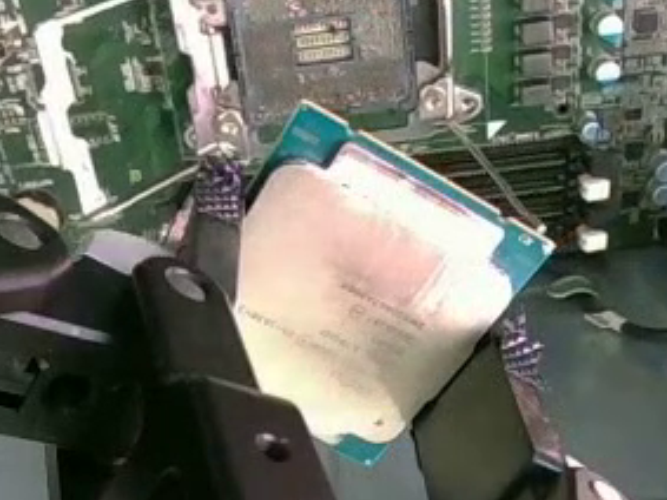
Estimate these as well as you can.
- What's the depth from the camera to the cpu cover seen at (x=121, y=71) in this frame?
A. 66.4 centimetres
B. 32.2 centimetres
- B
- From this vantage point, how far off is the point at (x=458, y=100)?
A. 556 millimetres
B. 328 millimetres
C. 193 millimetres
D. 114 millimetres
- B
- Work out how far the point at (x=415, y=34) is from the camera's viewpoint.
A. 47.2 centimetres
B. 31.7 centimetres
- B
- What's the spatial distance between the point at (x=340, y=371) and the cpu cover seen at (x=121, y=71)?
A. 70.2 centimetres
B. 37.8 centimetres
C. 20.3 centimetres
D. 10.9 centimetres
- C
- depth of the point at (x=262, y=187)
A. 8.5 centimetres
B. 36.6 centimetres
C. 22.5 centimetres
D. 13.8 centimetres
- D
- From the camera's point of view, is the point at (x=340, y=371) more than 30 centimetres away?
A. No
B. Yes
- A
